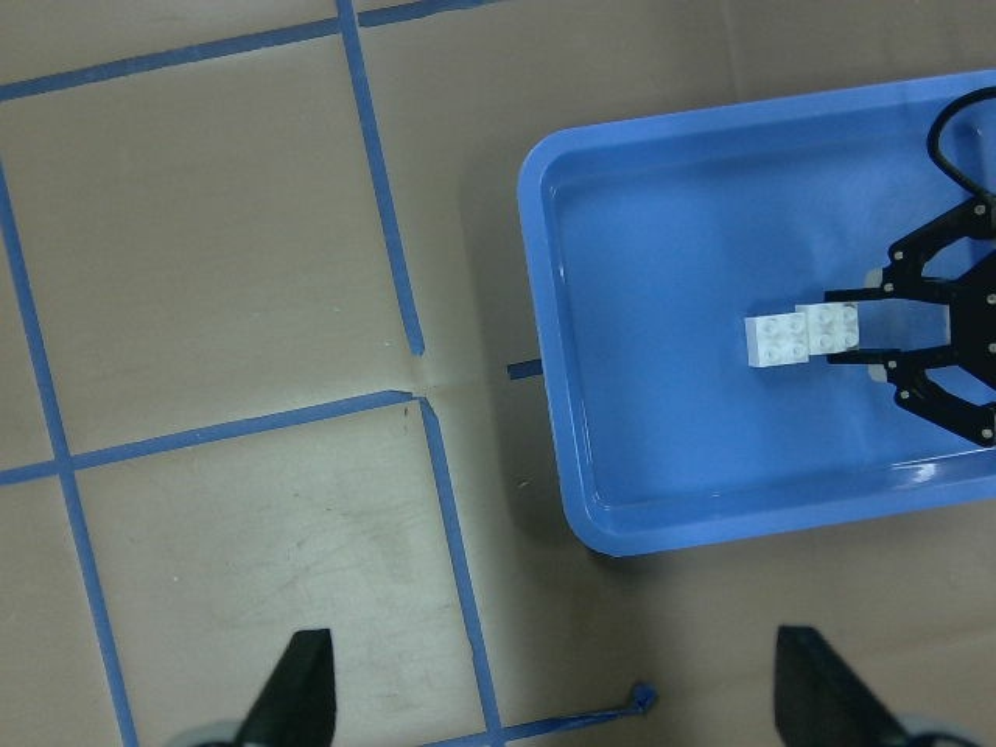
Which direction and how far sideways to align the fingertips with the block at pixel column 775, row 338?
15.8 cm right
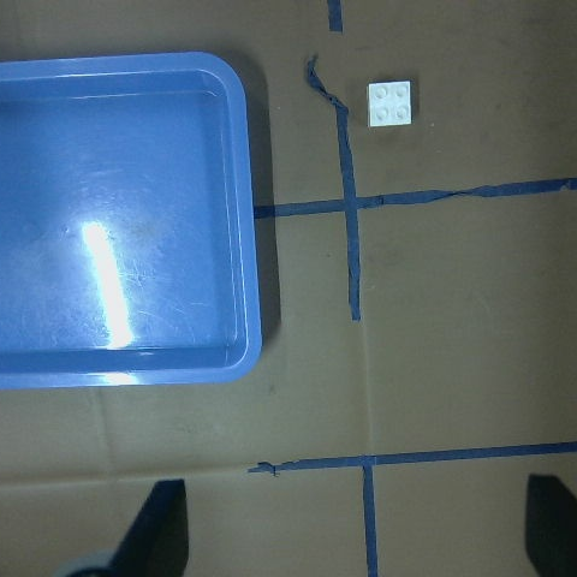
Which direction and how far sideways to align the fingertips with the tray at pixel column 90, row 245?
20.4 cm left
